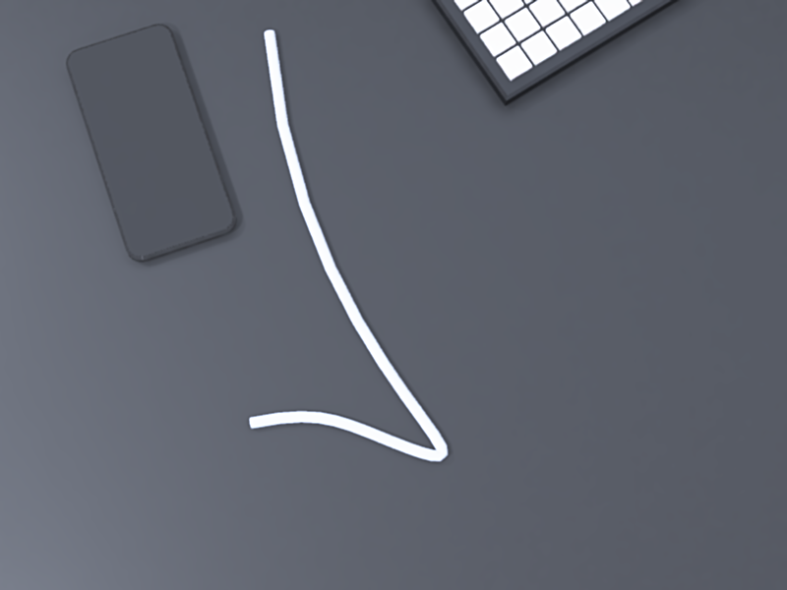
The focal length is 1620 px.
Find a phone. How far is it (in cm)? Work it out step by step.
Location: (151, 143)
Opposite edges: (115, 36), (186, 248)
Span in the image = sqrt((186 - 115)^2 + (248 - 36)^2) = 224 px
Actual span ≈ 15.0 cm
Depth = focal length * actual span / span in the image = 1620 * 15.0 / 224 = 108.5 cm
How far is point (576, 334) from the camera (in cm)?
100.7
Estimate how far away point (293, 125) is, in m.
1.038
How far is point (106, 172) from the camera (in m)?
1.021
